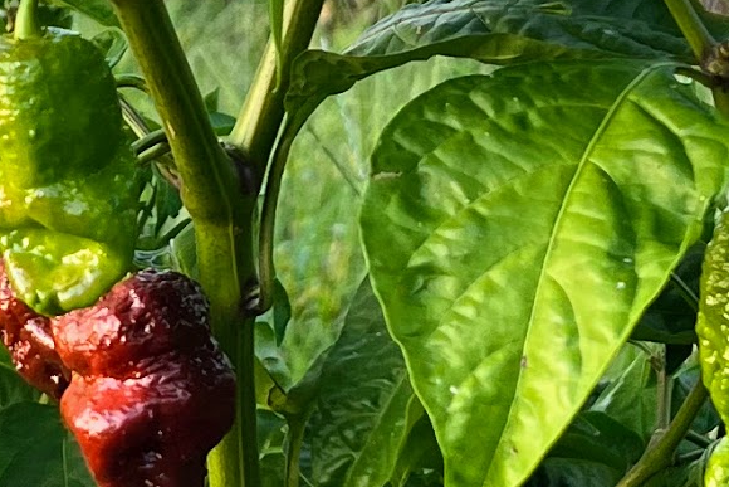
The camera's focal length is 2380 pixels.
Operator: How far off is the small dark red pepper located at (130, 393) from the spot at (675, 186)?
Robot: 141 mm.
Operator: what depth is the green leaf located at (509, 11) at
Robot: 494 mm.
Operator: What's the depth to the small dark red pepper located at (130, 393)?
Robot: 509 mm.
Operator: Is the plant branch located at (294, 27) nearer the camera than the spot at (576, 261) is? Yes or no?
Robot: No.
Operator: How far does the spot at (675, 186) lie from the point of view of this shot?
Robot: 413 mm.
